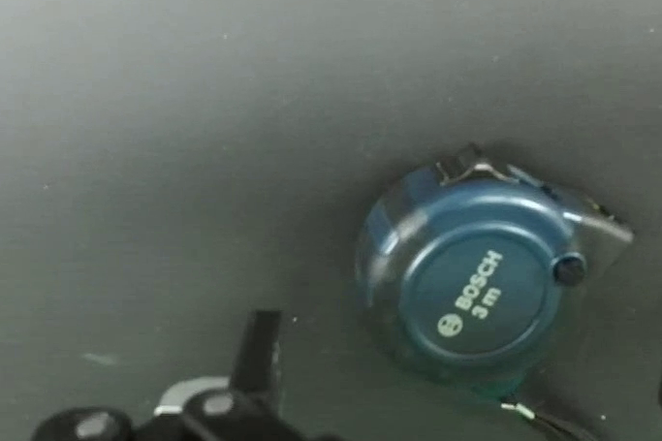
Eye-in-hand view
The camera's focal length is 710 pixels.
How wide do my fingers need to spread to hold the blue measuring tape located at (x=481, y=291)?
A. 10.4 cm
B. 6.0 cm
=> B
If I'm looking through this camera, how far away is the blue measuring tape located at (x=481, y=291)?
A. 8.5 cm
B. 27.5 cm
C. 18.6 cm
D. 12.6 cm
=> C
